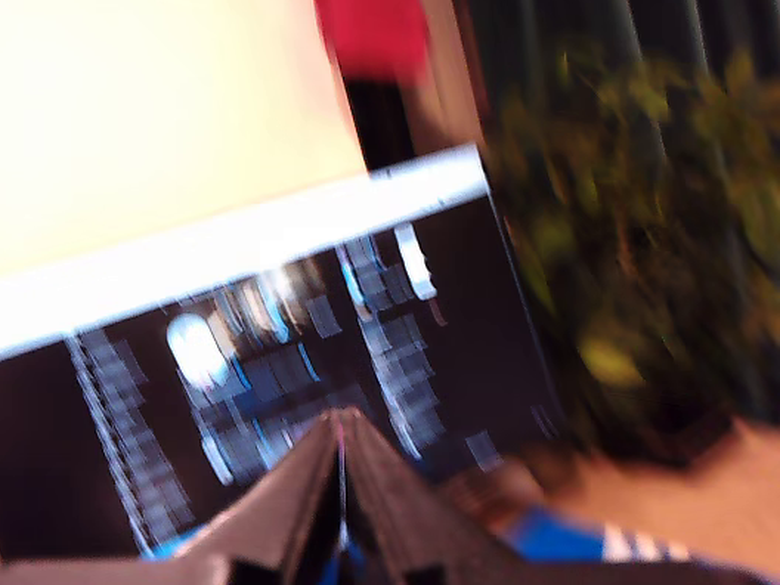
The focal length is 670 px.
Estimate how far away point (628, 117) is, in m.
0.780
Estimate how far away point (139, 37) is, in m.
0.697
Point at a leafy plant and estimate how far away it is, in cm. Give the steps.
Position in the image: (637, 178)
Opposite edges: (633, 64), (633, 427)
Size in the image = 427 − 64 = 363 px
Real size ≈ 44.5 cm
Depth = focal length × real size ÷ size in the image = 670 × 44.5 ÷ 363 = 82.1 cm
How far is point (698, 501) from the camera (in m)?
0.744
